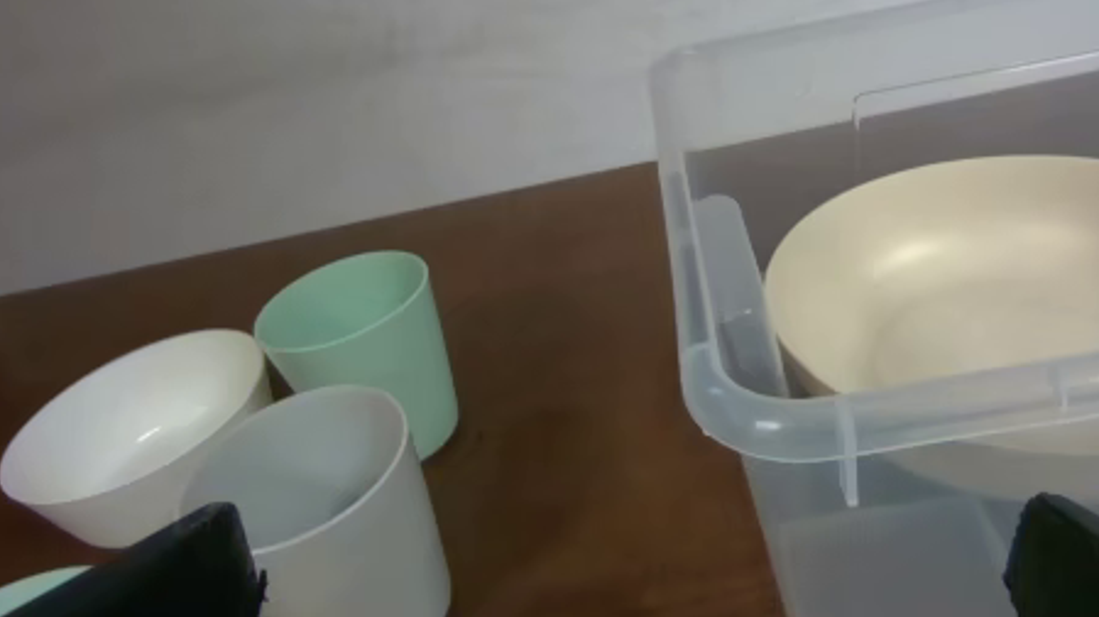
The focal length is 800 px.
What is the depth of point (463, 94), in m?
0.588
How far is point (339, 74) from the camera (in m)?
0.574
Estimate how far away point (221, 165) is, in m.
0.599
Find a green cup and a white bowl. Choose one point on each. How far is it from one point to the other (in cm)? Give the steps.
Green cup: pixel (341, 348), depth ≈ 31.6 cm
White bowl: pixel (104, 456), depth ≈ 39.7 cm
Offset across the image ≈ 16.5 cm
Depth offset = 39.7 - 31.6 = 8.1 cm
Total distance = √(offset across the image² + depth offset²) = √(16.5² + 8.1²) = 18.4 cm
